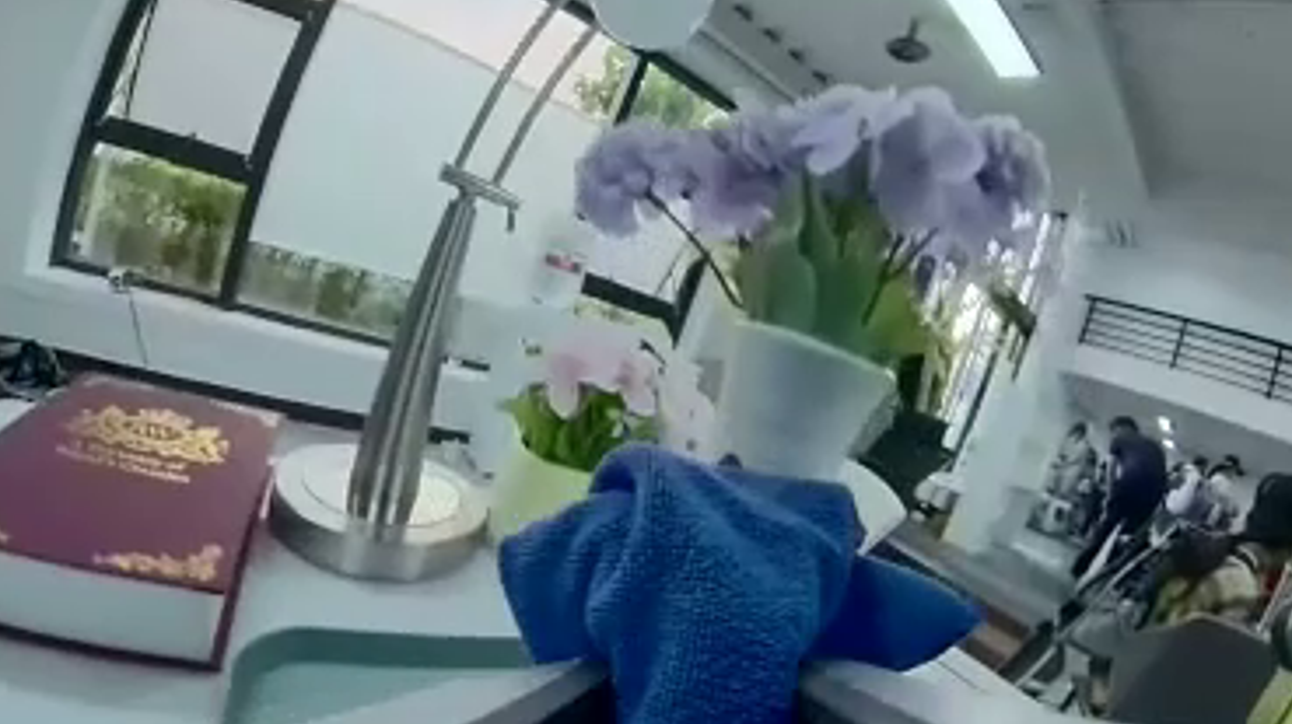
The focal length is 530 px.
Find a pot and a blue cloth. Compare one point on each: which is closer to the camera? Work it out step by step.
Pot: at (803, 396), depth ≈ 15.8 cm
Blue cloth: at (705, 704), depth ≈ 8.1 cm
Depths: 8.1 < 15.8
Answer: blue cloth
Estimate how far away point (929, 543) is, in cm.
313.5
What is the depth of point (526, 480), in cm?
37.4
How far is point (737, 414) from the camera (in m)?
0.170
